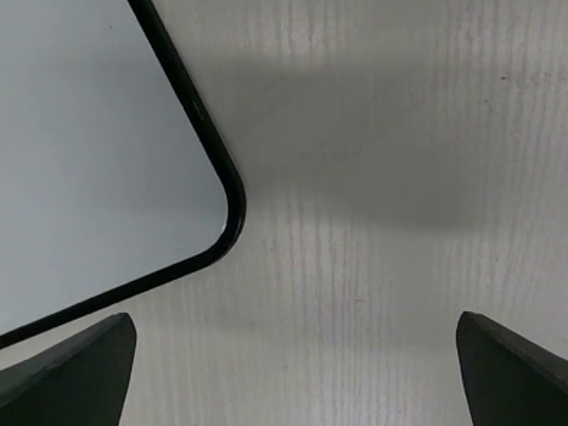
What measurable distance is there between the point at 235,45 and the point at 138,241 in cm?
7.9

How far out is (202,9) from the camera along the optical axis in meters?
0.180

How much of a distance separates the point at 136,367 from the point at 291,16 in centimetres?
14.8

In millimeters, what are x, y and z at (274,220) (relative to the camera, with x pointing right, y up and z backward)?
(-3, -3, -198)

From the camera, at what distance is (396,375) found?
210 millimetres

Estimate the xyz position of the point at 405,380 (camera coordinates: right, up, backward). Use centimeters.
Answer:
(4.7, -6.5, -21.0)

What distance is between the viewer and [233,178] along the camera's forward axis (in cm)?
19.5

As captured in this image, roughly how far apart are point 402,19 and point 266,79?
45 millimetres

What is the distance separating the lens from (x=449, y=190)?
185 mm

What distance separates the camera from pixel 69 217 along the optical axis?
20.9 cm

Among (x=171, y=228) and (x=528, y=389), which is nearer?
(x=528, y=389)

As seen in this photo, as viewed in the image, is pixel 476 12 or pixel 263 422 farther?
pixel 263 422

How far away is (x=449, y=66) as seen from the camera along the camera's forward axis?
174 mm

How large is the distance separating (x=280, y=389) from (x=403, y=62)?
13.1 centimetres

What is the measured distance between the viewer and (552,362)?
0.340ft

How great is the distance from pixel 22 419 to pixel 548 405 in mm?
89

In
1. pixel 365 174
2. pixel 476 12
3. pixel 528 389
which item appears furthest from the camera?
pixel 365 174

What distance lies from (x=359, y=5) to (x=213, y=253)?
0.096 m

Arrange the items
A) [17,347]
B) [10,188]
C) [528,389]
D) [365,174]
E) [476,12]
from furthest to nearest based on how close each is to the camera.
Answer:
[17,347]
[10,188]
[365,174]
[476,12]
[528,389]

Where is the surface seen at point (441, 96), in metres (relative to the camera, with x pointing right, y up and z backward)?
(0.049, 0.036, -0.177)

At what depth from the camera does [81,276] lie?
21.7 centimetres

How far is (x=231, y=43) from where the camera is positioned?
18.2cm

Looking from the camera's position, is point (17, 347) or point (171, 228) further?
point (17, 347)
